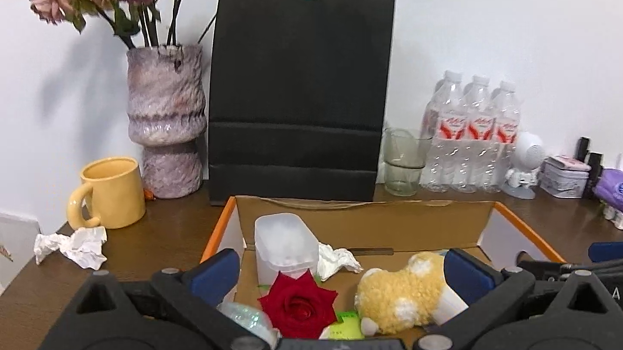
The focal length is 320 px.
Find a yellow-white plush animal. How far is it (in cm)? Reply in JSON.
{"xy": [402, 299], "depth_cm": 24.8}
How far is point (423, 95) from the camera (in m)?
0.583
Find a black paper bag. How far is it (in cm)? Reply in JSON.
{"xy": [299, 91], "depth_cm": 43.9}
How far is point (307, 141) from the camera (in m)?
0.462
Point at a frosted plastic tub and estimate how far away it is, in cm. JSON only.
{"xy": [282, 245], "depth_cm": 25.1}
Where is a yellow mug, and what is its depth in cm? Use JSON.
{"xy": [110, 193], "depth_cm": 34.6}
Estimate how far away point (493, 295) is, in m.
0.078
